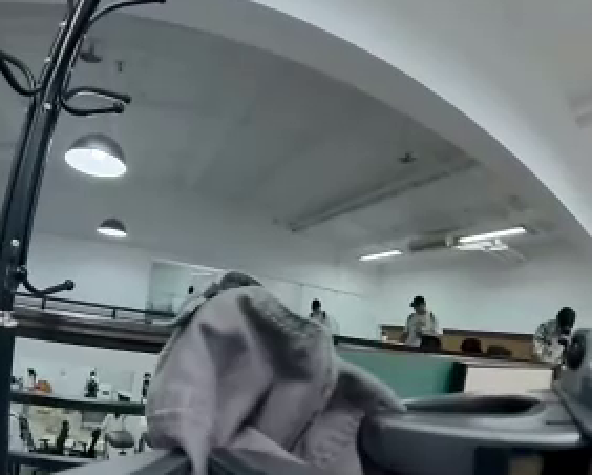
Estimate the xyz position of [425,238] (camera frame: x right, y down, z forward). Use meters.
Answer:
(2.488, -0.021, 6.342)

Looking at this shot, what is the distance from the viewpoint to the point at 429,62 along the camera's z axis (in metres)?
1.497

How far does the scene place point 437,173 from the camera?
14.574ft

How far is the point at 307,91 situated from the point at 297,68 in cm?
32.0

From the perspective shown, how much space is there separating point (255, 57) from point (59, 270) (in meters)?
4.869

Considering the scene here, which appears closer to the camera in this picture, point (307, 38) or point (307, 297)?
point (307, 38)

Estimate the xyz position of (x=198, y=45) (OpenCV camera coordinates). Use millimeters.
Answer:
(-726, -1675, 2506)

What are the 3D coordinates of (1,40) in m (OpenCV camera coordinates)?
(-2.382, -1.940, 1.869)

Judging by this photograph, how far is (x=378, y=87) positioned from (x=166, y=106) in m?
2.550

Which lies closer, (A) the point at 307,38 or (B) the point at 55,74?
(B) the point at 55,74

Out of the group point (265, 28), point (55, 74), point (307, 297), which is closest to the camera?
point (55, 74)

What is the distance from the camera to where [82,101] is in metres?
2.820

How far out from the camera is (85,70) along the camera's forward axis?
98.67 inches

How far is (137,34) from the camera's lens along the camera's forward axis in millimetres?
2277

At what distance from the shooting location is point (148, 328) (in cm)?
75.1

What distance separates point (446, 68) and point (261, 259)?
16.116 ft

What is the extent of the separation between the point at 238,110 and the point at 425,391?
3.166 m

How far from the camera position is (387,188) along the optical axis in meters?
4.930

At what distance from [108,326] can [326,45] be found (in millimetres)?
1330

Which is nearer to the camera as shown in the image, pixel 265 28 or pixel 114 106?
pixel 114 106

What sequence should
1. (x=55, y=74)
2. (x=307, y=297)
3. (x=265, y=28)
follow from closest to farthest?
(x=55, y=74) → (x=265, y=28) → (x=307, y=297)

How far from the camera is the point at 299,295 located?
6.384 metres

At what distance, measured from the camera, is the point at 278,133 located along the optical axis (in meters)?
3.839
